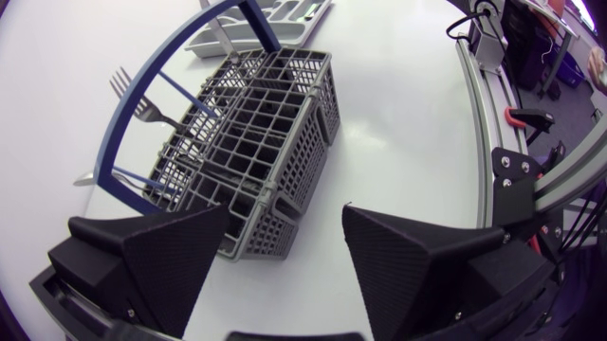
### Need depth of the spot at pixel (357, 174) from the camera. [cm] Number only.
27

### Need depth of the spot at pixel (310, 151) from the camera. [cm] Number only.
23

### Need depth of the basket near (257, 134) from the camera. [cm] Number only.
19

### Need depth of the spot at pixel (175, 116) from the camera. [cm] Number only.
44

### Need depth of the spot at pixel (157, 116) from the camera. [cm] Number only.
17

